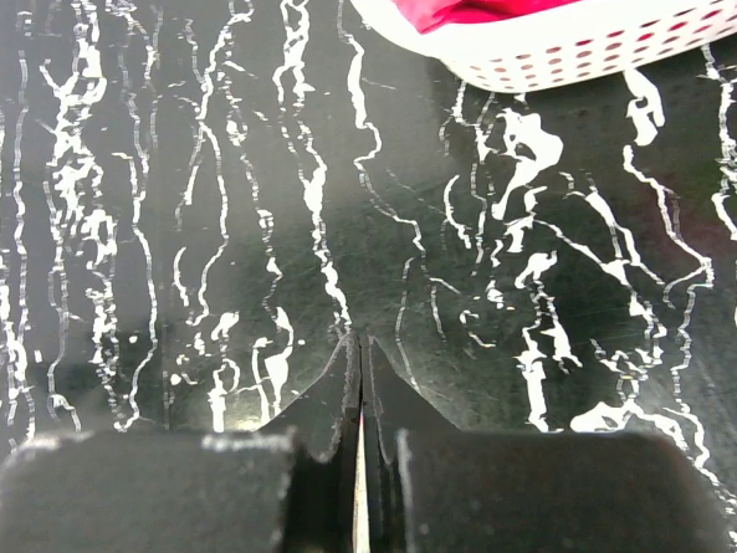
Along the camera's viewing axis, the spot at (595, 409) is 22.1 cm out.
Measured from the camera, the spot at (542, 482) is 3.2 cm away.
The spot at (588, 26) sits 16.5 cm from the camera.
